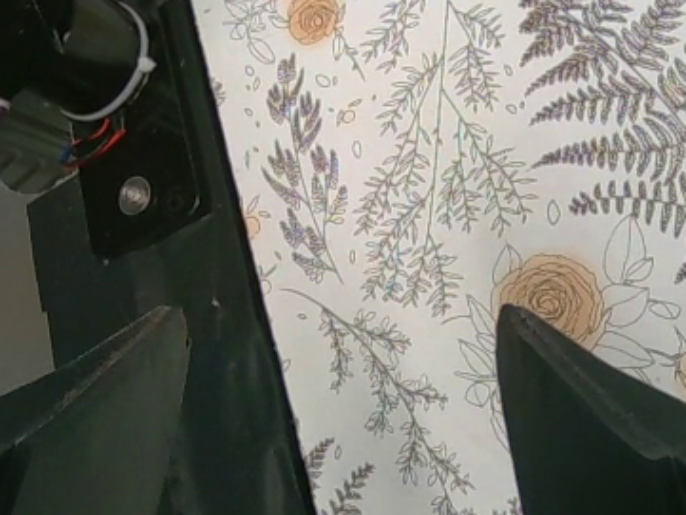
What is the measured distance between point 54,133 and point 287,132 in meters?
0.154

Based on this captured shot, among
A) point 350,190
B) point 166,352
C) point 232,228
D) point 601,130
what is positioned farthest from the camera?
point 232,228

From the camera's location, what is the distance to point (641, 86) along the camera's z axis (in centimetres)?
27.5

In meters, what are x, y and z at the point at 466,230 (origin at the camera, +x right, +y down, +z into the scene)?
(0.049, -0.011, 0.295)

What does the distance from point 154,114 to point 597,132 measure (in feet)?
0.706

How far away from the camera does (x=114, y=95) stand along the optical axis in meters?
0.371

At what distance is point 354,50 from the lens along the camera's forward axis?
33.5cm

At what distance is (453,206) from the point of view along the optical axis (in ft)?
0.982

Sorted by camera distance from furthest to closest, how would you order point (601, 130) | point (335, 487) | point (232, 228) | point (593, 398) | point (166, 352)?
point (232, 228)
point (335, 487)
point (601, 130)
point (166, 352)
point (593, 398)

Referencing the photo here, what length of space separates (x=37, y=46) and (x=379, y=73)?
14.6 centimetres

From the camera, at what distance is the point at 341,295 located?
314 millimetres

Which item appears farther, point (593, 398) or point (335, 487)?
point (335, 487)

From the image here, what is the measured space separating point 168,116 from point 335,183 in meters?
0.103

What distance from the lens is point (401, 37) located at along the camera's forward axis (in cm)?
32.4

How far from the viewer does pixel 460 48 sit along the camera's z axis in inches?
12.24

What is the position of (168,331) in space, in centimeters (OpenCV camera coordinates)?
(-3.1, 1.3, 13.5)

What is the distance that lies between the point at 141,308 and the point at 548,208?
19.7 cm

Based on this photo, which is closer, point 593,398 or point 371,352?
point 593,398

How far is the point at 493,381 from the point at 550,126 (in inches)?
3.94

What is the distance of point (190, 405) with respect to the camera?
33.8 centimetres

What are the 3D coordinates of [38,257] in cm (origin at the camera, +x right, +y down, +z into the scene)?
(-16.3, 0.0, 40.0)

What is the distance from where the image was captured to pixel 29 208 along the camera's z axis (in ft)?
1.348
